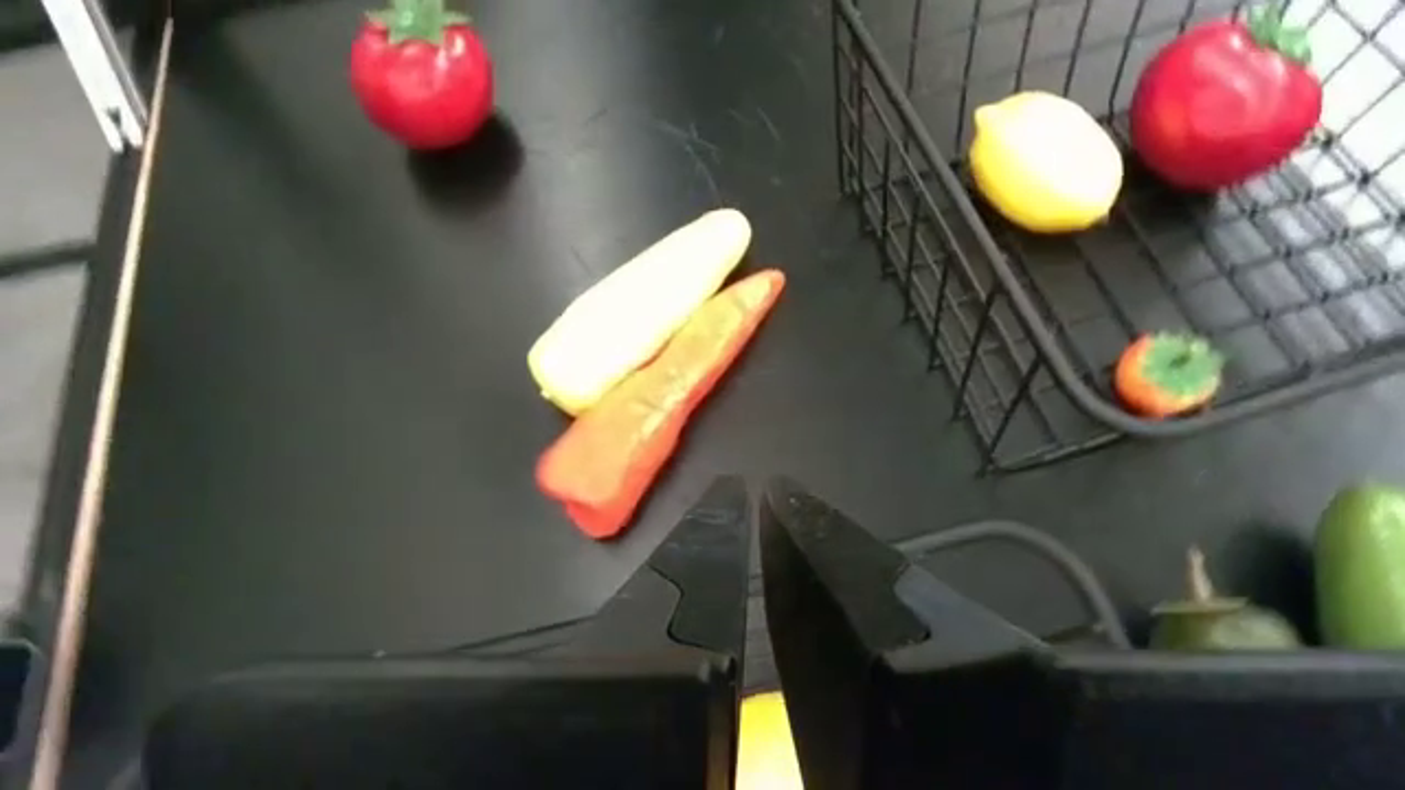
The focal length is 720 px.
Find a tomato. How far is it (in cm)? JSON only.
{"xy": [1226, 99], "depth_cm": 28.9}
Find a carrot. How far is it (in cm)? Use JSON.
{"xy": [598, 470], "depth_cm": 26.6}
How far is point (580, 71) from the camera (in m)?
0.412
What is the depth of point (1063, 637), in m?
0.262
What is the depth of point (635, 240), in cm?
35.6
